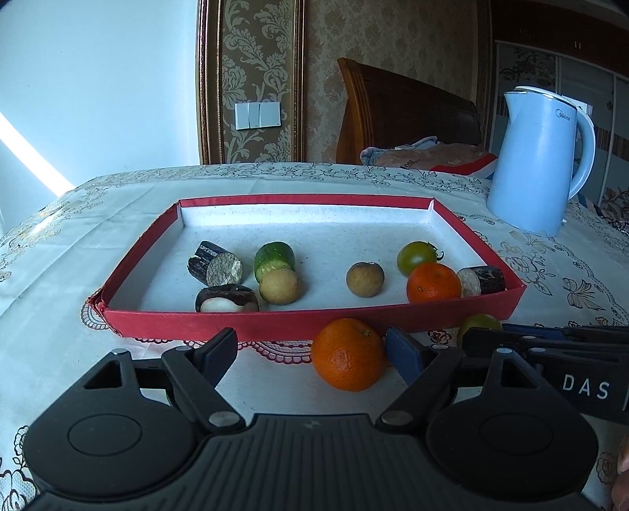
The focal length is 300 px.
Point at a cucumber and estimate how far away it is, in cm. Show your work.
Position in the image: (271, 256)
Edges: (253, 266), (293, 252)
Size in the image = √((293 − 253)² + (266 − 252)²) = 42 px
True size ≈ 3.4 cm
Depth = focal length × true size / size in the image = 300 × 3.4 / 42 = 24.3 cm
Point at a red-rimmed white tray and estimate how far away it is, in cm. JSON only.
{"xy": [147, 297], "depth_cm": 21.8}
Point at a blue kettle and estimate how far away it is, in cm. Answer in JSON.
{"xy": [534, 185], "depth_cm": 34.4}
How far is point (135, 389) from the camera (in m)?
0.065
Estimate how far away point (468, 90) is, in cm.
200.7
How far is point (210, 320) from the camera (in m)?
0.166
